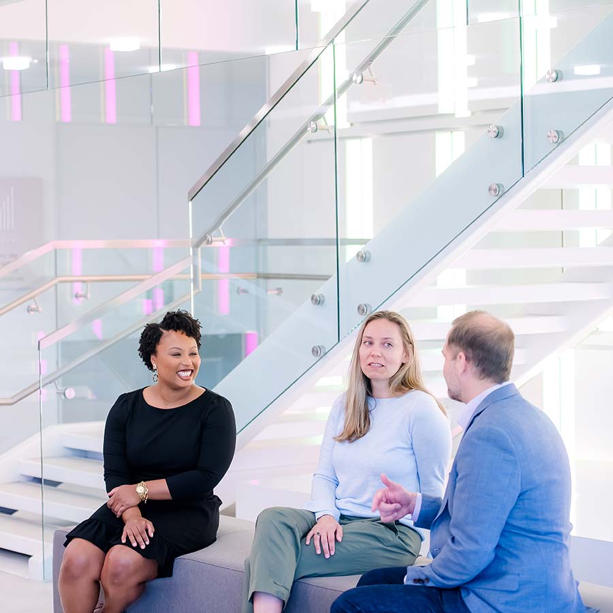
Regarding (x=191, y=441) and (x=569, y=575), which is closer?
(x=569, y=575)

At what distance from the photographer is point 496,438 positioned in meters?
2.34

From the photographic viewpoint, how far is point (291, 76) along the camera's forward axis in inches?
187

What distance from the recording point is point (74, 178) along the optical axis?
8.28m

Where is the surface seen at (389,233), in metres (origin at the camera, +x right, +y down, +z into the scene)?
(0.34, -0.30, 4.32)

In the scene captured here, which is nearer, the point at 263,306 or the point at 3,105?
the point at 263,306

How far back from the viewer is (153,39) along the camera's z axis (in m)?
5.79

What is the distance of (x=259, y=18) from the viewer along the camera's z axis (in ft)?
19.4

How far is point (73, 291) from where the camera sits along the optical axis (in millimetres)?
7137

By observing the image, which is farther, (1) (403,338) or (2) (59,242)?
(2) (59,242)

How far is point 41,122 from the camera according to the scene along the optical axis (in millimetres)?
8102

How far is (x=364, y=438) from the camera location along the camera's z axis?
3209 millimetres

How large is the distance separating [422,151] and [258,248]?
889 millimetres

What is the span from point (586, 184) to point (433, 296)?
856 millimetres

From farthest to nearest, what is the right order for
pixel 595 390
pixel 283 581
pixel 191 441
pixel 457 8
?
pixel 595 390 > pixel 457 8 > pixel 191 441 > pixel 283 581

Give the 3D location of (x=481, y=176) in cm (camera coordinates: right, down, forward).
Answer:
(68, -51, 408)

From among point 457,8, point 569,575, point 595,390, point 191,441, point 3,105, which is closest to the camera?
point 569,575

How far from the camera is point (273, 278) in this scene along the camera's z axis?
469cm

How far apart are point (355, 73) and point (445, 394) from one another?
4.87 feet

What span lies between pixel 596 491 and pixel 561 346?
81cm

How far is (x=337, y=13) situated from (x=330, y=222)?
5.03 feet

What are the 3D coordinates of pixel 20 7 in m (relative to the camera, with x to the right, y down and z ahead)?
(-1.68, -1.75, 6.13)

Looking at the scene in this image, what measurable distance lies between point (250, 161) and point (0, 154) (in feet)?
12.4
